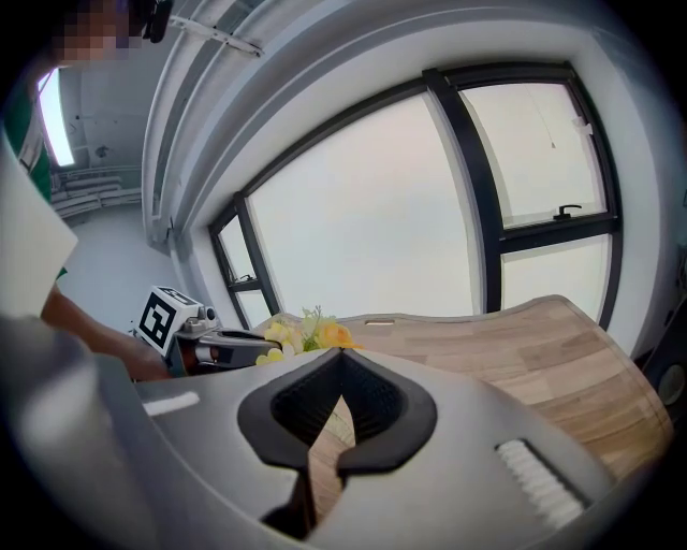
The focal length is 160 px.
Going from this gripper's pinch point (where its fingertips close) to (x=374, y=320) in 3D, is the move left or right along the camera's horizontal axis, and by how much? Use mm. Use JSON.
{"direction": "right", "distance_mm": 125}

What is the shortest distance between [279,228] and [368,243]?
774 mm

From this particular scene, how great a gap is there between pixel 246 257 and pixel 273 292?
55.1 centimetres

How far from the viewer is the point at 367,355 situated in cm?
9.6

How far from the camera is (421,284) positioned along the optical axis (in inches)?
34.66

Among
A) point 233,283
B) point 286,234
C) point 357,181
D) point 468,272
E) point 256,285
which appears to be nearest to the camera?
point 468,272

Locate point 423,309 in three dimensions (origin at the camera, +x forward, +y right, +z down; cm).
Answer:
(91.4, 47.8, 24.7)

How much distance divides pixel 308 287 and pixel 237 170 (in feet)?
3.46

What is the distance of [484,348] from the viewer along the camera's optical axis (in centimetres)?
31.2

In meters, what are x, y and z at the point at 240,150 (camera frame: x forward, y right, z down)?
(0.759, -0.633, -0.723)

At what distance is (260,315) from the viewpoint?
1763mm

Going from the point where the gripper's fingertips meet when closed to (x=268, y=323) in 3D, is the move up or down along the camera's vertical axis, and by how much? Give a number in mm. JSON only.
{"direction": "down", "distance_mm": 259}

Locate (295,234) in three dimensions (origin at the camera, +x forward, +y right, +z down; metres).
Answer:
(1.211, -0.378, -0.268)

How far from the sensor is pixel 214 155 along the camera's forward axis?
2.966 ft

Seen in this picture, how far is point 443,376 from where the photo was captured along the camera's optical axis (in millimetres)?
68

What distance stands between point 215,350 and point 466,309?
3.527 feet

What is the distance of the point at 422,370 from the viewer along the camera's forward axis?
0.07 metres

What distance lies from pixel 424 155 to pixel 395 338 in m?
0.86

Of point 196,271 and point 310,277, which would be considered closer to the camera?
point 310,277

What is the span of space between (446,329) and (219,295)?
93.00 inches

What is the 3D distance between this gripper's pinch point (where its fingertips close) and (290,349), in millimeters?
102

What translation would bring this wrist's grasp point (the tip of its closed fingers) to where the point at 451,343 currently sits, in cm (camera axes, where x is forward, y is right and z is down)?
(27.3, 30.3, 15.2)

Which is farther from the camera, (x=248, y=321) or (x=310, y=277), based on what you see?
(x=248, y=321)

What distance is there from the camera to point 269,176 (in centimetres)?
114.2

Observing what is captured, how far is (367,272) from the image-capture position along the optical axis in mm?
1019

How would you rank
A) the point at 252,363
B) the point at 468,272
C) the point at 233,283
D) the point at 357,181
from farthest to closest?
the point at 233,283, the point at 357,181, the point at 468,272, the point at 252,363

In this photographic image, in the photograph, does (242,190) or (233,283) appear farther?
(233,283)
